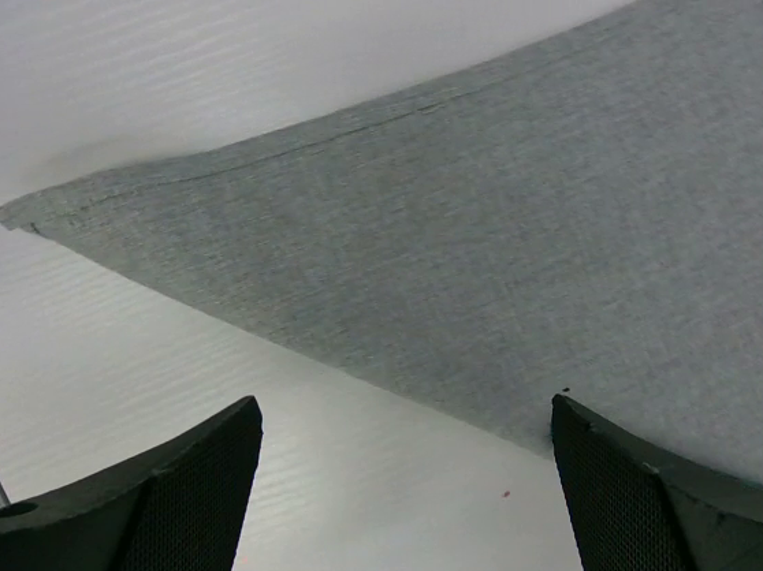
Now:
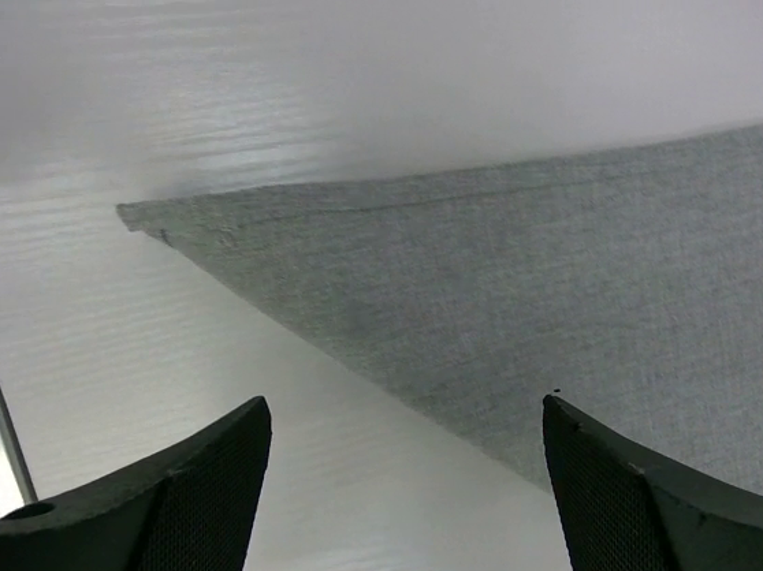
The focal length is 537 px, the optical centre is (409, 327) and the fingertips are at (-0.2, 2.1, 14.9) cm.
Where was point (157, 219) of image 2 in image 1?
[20, 214]
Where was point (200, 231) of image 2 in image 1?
[54, 217]
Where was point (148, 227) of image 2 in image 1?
[19, 223]
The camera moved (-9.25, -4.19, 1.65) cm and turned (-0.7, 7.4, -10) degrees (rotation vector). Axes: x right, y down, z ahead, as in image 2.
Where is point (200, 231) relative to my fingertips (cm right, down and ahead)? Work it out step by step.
Same point in image 1: (54, 217)
Lens distortion: small
Corrected for the turn = (54, 217) rotated by (0.7, -7.4, 10) degrees = (-28, 126)
Shift in x = -28 - 200 = -228 px
Pixels from centre = -28 - 409 = -437 px
Depth = (focal length × move right - pixels from centre × move ahead) / shift = (537 × (-9.25) - (-437) × 1.65) / (-228) = (-4967.25 - (-721.05)) / (-228) = -4246.2 / (-228) = 18.6 cm
Right of the camera = (x - centre x) × depth / focal length = (200 - 409) × 18.6 / 537 = -7.2 cm
Down from the camera = (y - centre y) × depth / focal length = (231 - 327) × 18.6 / 537 = -3.3 cm
From the fingertips = (right, down, depth) - fingertips = (-7.2, -3.3, 18.6) - (-0.2, 2.1, 14.9) = (-7.0, -5.4, 3.7) cm
Would the fingertips close on that exact spot? no
